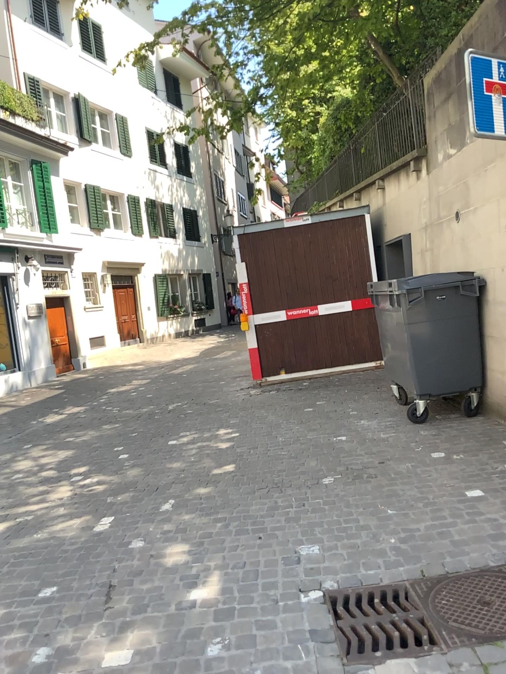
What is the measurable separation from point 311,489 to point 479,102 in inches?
111

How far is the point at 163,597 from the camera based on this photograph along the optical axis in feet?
8.76

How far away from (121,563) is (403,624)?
5.14 feet

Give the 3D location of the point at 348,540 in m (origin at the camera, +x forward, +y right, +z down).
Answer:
(3.04, 0.51, 1.11)

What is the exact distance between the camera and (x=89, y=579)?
9.69 feet

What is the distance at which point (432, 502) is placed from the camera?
3344 millimetres

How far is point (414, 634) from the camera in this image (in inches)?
86.3

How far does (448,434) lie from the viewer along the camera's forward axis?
181 inches

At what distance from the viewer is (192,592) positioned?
106 inches

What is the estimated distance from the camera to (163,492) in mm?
4191

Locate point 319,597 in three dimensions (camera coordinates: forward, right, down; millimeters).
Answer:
(2523, 291, 1181)

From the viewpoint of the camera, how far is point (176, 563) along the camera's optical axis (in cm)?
300

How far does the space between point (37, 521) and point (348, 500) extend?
2.16 meters

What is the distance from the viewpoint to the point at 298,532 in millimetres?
3213

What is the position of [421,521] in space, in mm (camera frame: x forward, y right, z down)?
(3133, 935, 1040)
